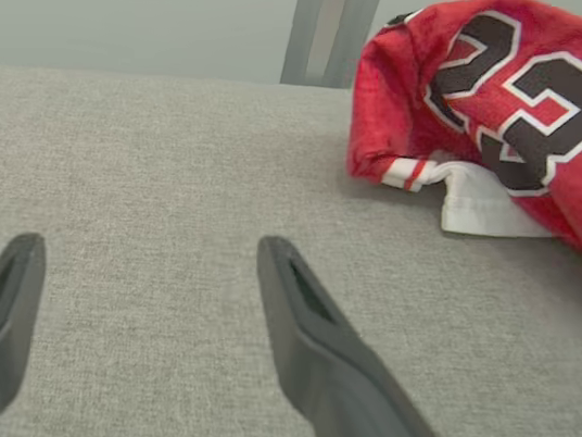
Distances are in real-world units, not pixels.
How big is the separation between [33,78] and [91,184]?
155mm

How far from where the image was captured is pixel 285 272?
96mm

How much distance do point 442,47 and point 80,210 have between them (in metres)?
0.179

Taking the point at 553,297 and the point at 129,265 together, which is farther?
the point at 553,297

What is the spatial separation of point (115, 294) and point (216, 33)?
545mm

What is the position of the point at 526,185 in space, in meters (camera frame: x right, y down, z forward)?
(0.097, -0.014, 0.260)

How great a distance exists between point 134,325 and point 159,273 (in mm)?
29

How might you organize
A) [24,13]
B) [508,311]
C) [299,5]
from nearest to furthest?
[508,311] < [24,13] < [299,5]

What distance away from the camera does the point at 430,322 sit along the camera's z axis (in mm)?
228

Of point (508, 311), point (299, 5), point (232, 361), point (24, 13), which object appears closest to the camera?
point (232, 361)

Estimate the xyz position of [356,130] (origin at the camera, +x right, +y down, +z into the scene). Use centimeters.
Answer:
(3.0, -4.2, 27.1)

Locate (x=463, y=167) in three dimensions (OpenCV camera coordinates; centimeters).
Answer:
(7.6, -2.3, 27.2)

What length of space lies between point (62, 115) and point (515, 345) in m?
0.256

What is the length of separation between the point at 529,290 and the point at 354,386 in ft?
0.660

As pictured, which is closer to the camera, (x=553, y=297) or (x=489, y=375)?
(x=489, y=375)

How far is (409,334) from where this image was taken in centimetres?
22.0

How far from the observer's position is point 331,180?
29.7 centimetres

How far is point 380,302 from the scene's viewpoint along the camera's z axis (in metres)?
0.230

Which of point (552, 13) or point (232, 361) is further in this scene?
point (552, 13)

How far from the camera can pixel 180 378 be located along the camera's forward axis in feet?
0.586

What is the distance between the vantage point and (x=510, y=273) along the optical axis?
10.40 inches

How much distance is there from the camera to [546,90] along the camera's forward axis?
251 millimetres

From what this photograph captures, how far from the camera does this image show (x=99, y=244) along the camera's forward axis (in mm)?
218
